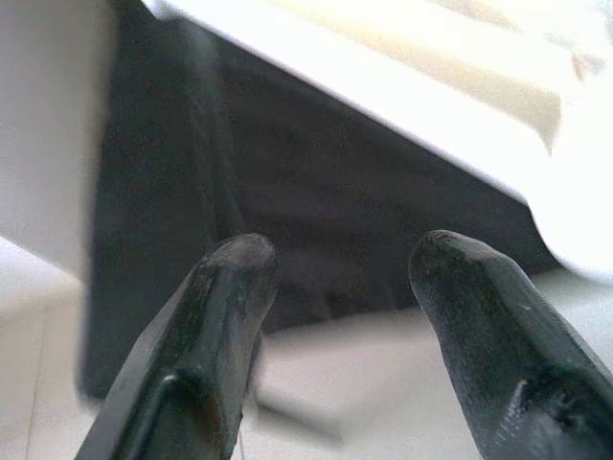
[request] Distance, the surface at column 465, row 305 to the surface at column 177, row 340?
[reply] about 5.1 centimetres
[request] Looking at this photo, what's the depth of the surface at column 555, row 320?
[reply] about 6.1 centimetres
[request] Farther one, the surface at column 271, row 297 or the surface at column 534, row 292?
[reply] the surface at column 271, row 297
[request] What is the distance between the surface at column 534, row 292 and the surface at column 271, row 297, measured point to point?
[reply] about 5.4 centimetres
